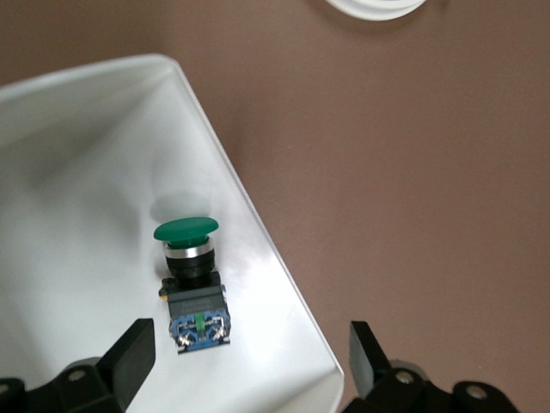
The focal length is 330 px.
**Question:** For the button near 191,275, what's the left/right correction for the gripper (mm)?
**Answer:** I'd say 47 mm to the left.

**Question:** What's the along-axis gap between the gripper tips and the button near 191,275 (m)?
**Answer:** Something like 0.064 m.

